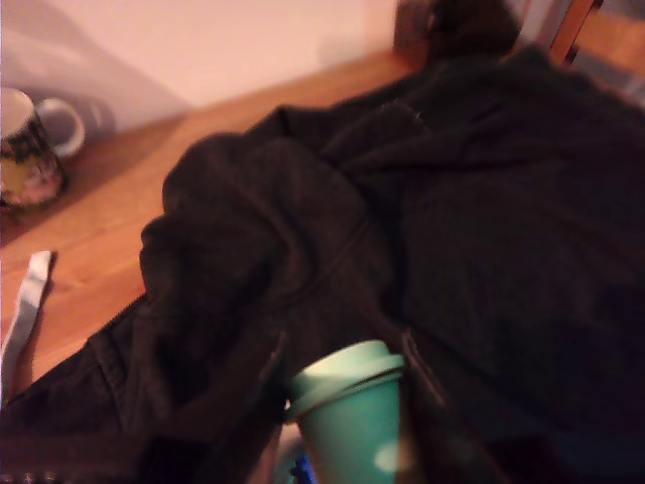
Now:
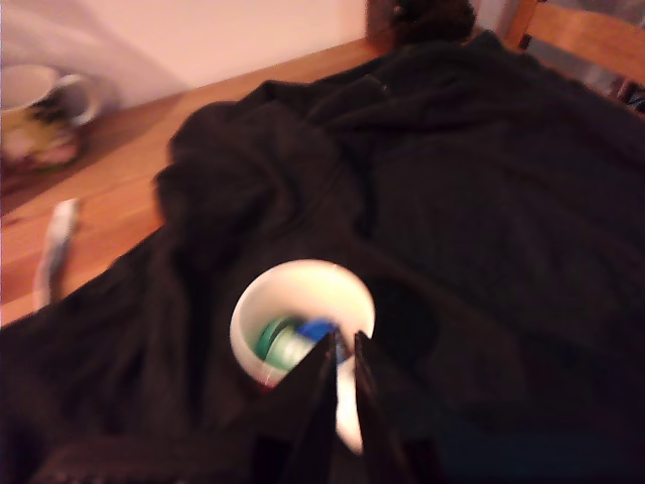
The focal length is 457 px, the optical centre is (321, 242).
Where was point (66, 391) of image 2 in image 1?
out of view
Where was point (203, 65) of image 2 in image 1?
[207, 83]
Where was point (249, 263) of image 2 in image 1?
[251, 346]
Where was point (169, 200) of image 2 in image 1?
[158, 262]
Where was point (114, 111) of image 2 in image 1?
[105, 136]
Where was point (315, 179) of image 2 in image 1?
[334, 237]
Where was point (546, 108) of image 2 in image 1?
[612, 146]
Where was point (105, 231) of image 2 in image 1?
[83, 293]
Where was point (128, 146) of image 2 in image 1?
[118, 181]
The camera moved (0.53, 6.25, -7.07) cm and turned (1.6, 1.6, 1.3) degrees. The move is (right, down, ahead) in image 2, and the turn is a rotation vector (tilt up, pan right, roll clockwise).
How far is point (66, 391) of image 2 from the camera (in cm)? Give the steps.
Same point in image 1: out of view, so can't triangulate
Depth by eye ≈ 31.2 cm
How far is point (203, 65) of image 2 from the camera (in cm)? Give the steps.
Same point in image 1: (207, 83)
Lens distortion: small
Corrected for the turn = (207, 83) rotated by (-1.6, -1.6, -1.3) degrees = (191, 99)
Disparity in y = 99 - 65 = 34 px
Pixels from centre = 99 - 242 = -143 px
Depth = (focal length · move down - pixels from centre · move ahead) / disparity = (457 · 6.25 - (-143) · (-7.07)) / 34 = (2856.25 - 1011.01) / 34 = 1845.24 / 34 = 54.3 cm
